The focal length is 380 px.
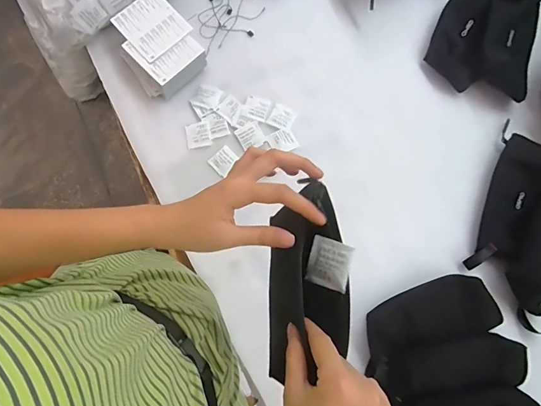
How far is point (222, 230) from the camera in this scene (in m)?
0.322

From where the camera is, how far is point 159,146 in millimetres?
595

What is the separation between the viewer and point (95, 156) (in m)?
1.423

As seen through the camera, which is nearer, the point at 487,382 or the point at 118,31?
the point at 487,382

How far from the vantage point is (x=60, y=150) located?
144.9 centimetres

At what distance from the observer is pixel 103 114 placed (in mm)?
1451

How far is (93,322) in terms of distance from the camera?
25.8 cm

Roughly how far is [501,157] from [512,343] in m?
0.280

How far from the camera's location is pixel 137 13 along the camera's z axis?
617 millimetres

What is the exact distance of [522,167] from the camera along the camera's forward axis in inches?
23.83

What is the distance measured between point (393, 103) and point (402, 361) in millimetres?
402

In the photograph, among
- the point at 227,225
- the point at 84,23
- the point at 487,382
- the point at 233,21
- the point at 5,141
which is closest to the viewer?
the point at 227,225

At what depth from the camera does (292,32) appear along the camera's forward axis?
2.184 feet

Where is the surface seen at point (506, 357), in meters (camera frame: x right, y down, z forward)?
(0.320, 0.211, 0.525)

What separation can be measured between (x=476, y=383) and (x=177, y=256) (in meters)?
0.449

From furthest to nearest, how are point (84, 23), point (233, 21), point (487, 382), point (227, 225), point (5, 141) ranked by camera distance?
point (5, 141) > point (233, 21) > point (84, 23) > point (487, 382) > point (227, 225)

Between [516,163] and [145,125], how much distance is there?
0.582 m

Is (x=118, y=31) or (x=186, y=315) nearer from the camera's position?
(x=186, y=315)

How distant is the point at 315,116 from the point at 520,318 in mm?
433

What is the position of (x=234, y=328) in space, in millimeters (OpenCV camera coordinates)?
(-54, 187, 550)

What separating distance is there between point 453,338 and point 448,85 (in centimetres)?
40.2

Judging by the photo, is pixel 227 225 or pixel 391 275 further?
pixel 391 275

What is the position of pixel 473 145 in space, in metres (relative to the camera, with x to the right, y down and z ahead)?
(0.317, -0.089, 0.621)
